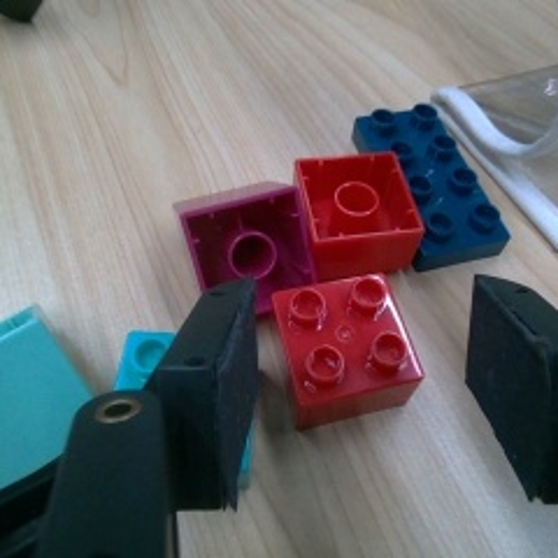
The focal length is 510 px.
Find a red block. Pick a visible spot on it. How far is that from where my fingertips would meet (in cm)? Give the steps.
Where the fingertips would meet: at (362, 308), depth ≈ 11.2 cm
Red block: at (349, 345), depth ≈ 12.4 cm
Forward = object depth − fingertip depth = 12.4 − 11.2 = 1.2 cm
Right of the fingertips ≈ -0.2 cm
Down from the fingertips ≈ 1.0 cm
Total distance = √(forward² + right² + down²) = √(1.2² + (-0.2)² + 1.0²) = 1.6 cm
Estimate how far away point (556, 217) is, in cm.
17.4
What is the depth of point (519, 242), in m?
0.172
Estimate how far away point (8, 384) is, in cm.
10.6
